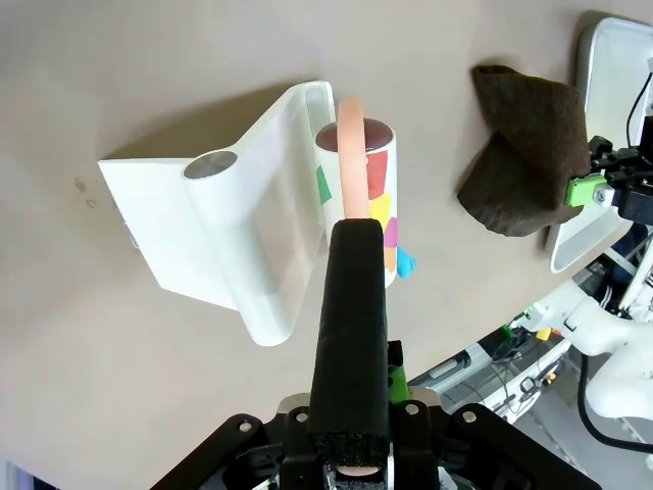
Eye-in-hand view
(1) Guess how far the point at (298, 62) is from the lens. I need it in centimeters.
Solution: Somewhere near 20.4 centimeters.
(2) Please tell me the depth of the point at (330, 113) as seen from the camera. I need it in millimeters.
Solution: That's 219 millimeters.
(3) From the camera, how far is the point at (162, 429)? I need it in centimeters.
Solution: The camera is 34.8 centimeters from the point at (162, 429).
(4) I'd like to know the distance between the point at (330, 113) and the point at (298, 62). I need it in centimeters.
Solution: ~3.8 centimeters
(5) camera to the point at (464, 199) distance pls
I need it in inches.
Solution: Looks like 12.6 inches.
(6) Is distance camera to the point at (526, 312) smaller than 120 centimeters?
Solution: Yes
